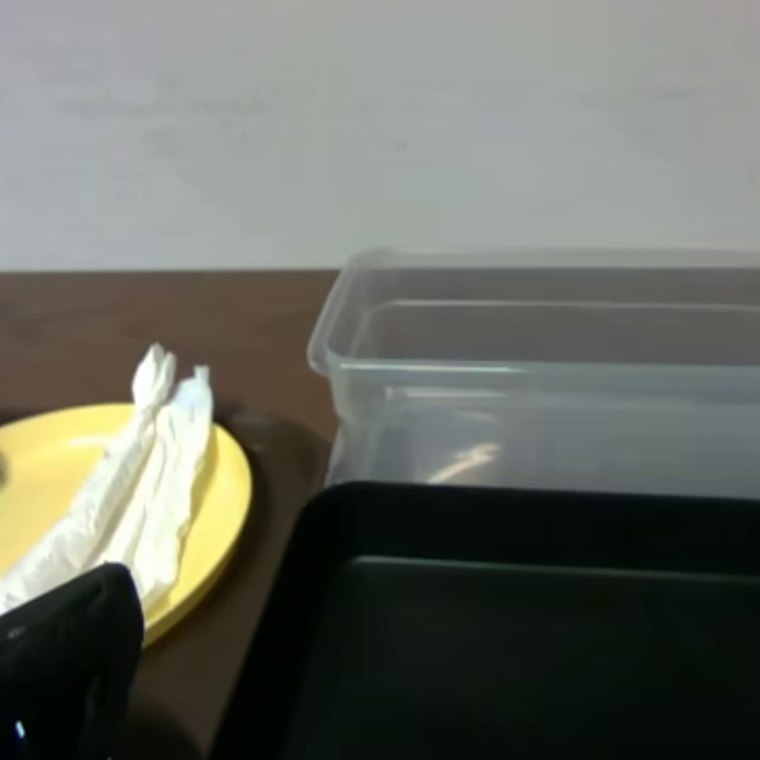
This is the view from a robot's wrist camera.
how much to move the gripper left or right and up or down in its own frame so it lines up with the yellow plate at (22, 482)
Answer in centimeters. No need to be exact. 24 left; 13 down
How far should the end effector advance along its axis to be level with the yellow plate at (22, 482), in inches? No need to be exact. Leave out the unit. 9
